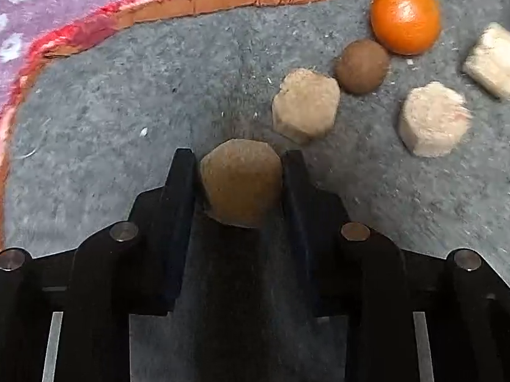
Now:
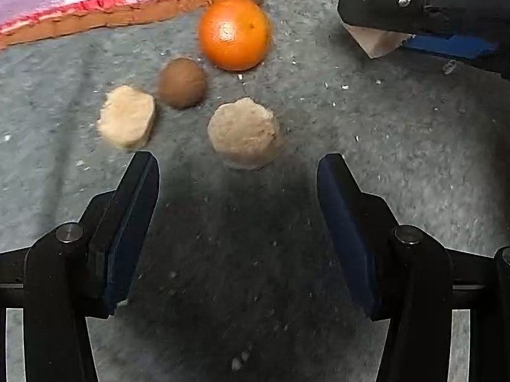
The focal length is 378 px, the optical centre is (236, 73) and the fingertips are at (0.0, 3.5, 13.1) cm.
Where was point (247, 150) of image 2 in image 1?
[446, 137]
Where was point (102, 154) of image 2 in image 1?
[275, 148]
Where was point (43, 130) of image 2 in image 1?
[202, 121]
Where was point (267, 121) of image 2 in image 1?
[461, 105]
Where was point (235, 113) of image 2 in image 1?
[429, 98]
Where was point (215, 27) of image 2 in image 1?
[395, 8]
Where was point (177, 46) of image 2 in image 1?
[340, 28]
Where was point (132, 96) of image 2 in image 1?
[313, 81]
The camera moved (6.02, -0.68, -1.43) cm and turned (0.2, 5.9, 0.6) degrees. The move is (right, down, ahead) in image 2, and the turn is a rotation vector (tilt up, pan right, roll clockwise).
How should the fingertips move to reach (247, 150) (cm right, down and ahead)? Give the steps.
Same point in image 1: (446, 137)
Lens distortion: too large to triangulate
Depth by eye ~ 14.1 cm
Right of the camera = (x - centre x) * depth / focal length = (247 - 236) * 14.1 / 378 = 0.4 cm
Down from the camera = (y - centre y) * depth / focal length = (150 - 73) * 14.1 / 378 = 2.9 cm
From the fingertips = (right, down, depth) - fingertips = (0.4, 2.9, 14.1) - (0.0, 3.5, 13.1) = (0.4, -0.6, 1.0) cm
Between the fingers? maybe
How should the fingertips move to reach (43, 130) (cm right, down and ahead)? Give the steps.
Same point in image 1: (202, 121)
Lens distortion: too large to triangulate
Depth by eye ~ 16.2 cm
Right of the camera ~ -9.2 cm
Down from the camera ~ 2.7 cm
From the fingertips = (right, down, depth) - fingertips = (-9.2, 2.7, 16.2) - (0.0, 3.5, 13.1) = (-9.2, -0.8, 3.1) cm
Between the fingers? no
